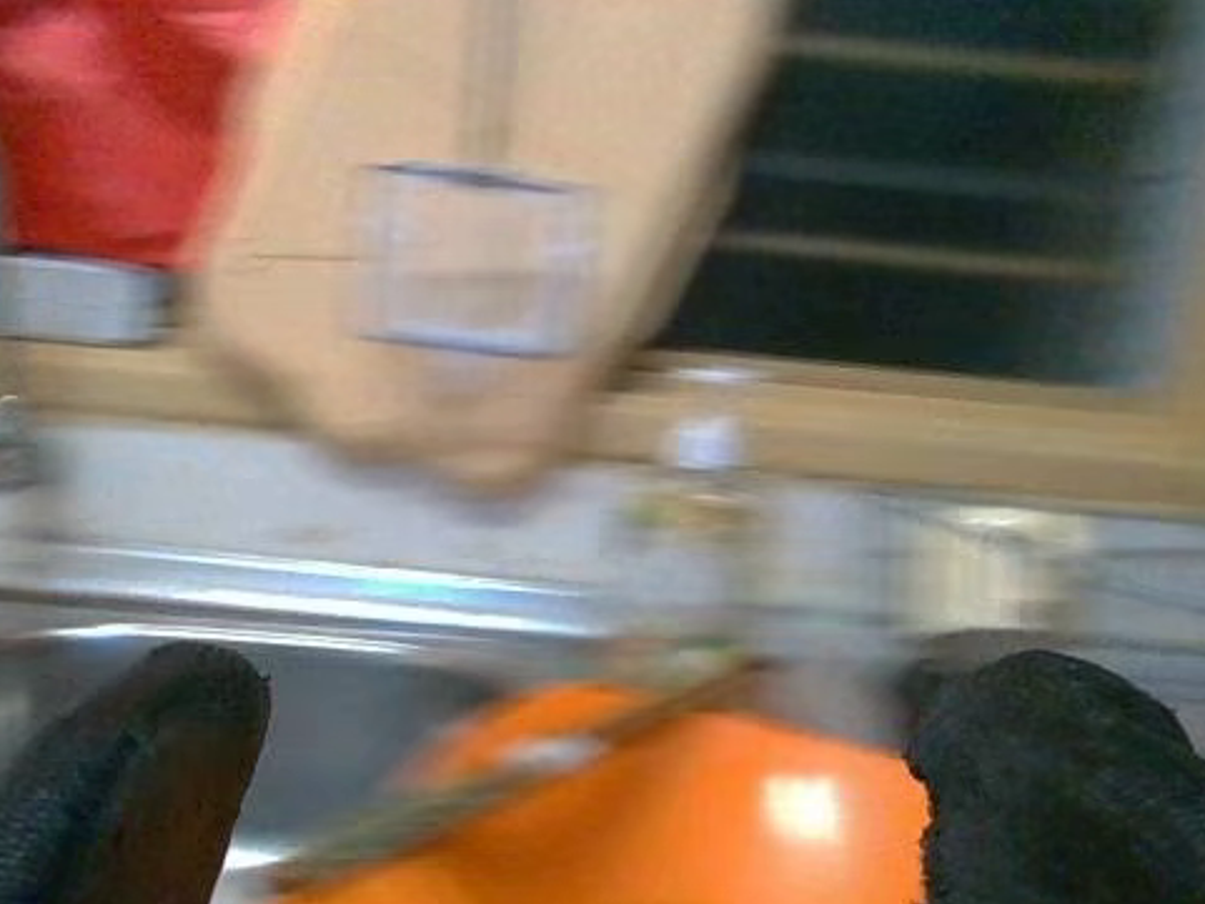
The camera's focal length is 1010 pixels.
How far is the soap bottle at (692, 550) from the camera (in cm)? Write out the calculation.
Actual size ≈ 7.7 cm
Opposite edges: (610, 550), (755, 550)
Size in the image = 755 − 610 = 145 px
Distance from the camera = focal length × actual size ÷ size in the image = 1010 × 7.7 ÷ 145 = 53.6 cm
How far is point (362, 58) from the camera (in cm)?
59.9
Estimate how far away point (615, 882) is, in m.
0.322
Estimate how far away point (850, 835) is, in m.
0.328
